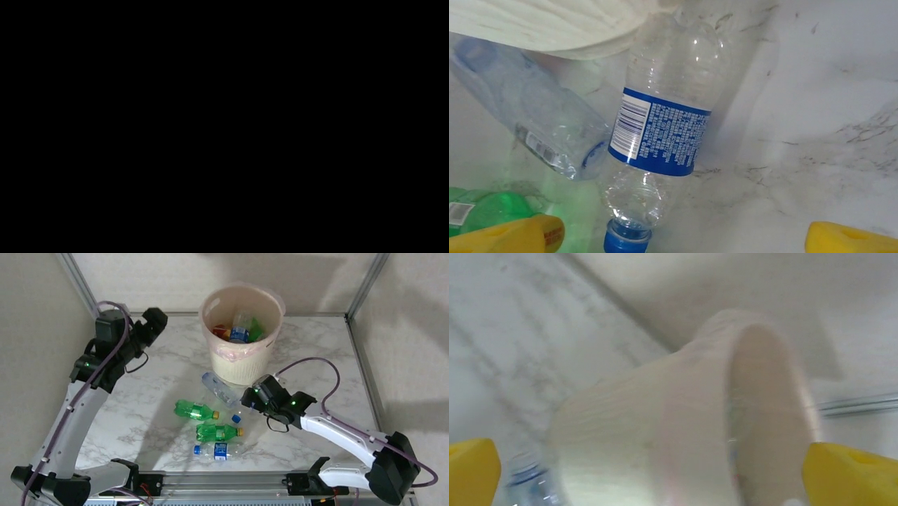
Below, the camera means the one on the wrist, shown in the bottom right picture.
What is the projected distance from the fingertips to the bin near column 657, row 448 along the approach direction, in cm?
13.7
